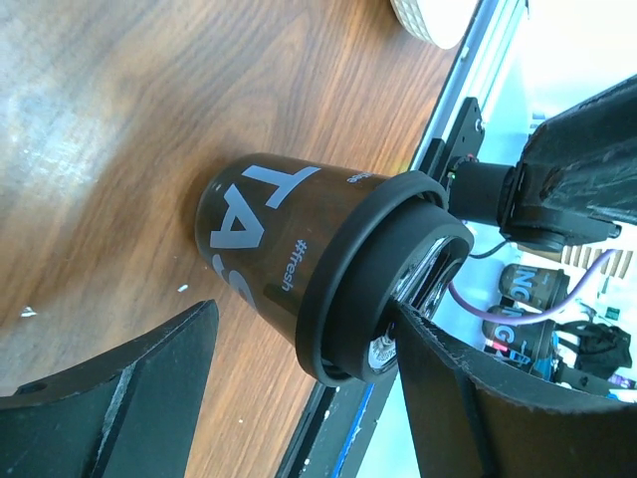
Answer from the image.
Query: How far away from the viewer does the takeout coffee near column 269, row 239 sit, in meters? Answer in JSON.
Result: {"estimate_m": 0.145}
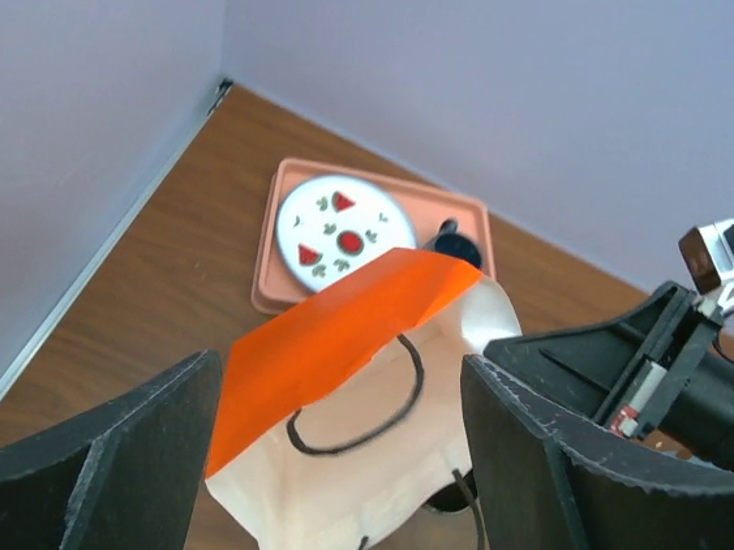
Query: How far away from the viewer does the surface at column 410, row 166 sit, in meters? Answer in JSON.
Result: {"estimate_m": 0.854}
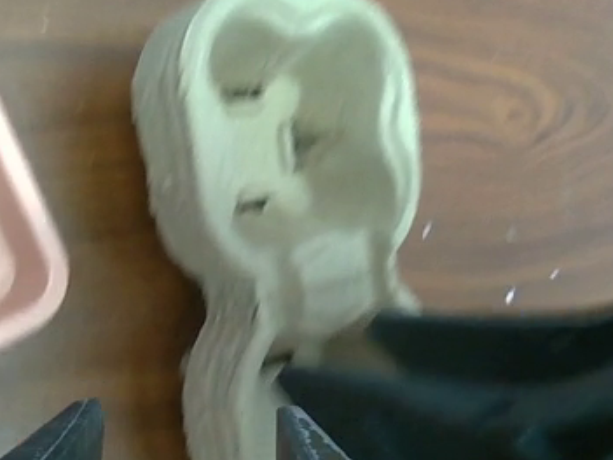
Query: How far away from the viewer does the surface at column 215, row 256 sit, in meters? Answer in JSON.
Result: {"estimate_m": 0.228}
